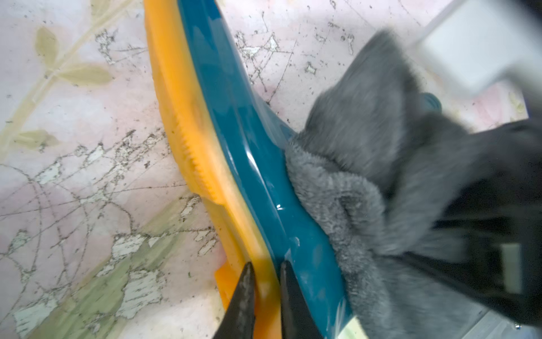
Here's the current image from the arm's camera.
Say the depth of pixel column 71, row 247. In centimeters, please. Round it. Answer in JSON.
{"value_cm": 12}
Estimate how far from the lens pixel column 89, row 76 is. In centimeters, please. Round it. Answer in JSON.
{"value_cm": 13}
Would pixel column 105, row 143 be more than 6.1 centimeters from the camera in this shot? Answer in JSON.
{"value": true}
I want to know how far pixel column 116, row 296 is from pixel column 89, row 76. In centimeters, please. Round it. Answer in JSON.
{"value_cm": 14}
